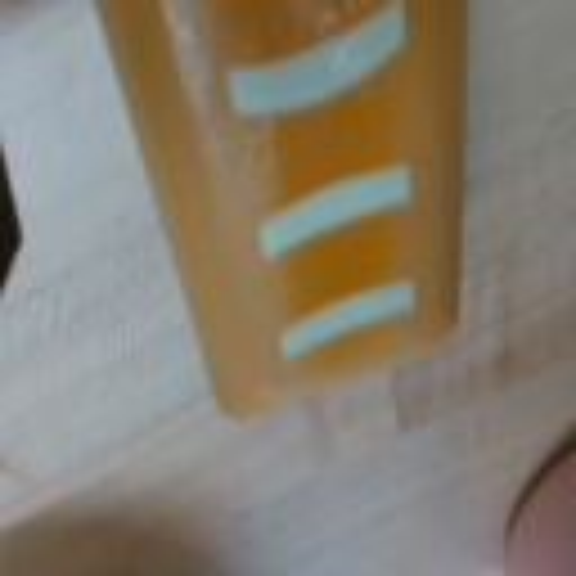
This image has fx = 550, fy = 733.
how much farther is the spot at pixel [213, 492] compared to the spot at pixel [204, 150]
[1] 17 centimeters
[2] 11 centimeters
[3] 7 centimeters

[3] 7 centimeters

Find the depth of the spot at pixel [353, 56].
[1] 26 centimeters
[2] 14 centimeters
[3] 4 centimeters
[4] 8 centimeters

[4] 8 centimeters

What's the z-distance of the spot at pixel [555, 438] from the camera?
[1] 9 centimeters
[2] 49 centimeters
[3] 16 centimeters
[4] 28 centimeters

[3] 16 centimeters

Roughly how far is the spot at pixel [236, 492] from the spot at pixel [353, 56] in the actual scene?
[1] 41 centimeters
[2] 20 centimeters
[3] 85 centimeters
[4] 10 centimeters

[4] 10 centimeters

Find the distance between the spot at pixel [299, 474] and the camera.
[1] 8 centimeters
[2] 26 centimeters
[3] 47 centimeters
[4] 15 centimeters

[4] 15 centimeters

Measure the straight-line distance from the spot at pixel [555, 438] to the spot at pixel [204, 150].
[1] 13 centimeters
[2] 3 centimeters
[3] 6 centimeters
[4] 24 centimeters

[1] 13 centimeters

